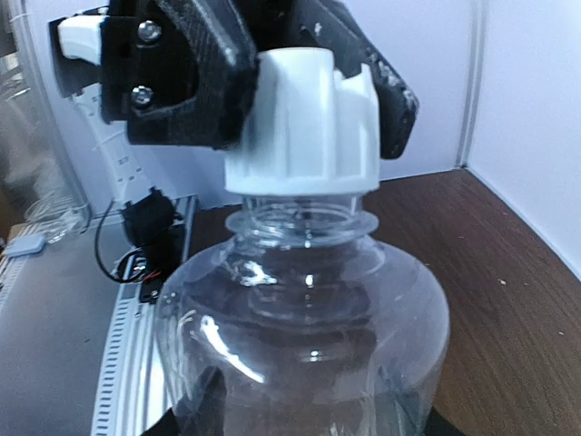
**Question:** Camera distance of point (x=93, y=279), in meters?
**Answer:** 0.505 meters

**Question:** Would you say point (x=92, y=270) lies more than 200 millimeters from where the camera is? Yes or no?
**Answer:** yes

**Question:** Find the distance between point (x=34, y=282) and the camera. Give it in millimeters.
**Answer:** 497 millimeters

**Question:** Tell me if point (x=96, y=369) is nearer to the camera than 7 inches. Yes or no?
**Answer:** no

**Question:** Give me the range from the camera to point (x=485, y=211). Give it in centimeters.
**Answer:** 58.3 centimeters

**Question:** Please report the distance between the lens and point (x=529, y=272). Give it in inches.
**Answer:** 17.1 inches

